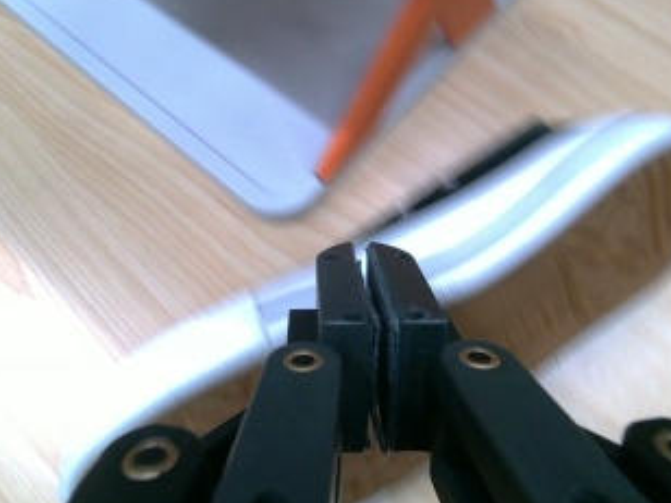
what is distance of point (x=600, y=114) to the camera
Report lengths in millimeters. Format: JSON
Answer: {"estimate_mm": 260}
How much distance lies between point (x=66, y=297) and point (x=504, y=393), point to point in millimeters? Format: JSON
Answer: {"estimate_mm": 205}
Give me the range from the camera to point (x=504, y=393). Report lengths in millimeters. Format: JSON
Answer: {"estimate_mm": 65}
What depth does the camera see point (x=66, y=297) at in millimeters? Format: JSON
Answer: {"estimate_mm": 209}
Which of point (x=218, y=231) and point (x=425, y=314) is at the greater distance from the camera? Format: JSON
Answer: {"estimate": "point (x=218, y=231)"}
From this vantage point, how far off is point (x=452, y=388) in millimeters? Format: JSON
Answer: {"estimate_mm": 67}
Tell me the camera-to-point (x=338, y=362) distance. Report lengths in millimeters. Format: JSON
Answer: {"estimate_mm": 71}
